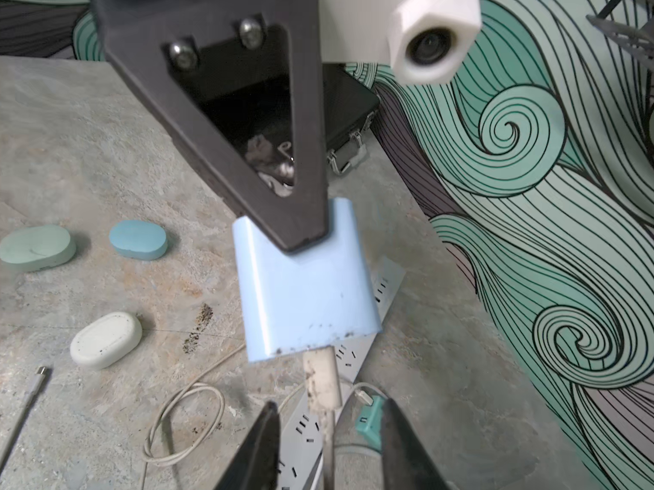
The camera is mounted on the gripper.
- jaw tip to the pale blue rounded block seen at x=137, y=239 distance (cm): 35.4
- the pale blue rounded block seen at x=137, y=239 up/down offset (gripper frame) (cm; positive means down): 5.8
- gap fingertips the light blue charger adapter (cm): 4.0
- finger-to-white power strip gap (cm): 24.4
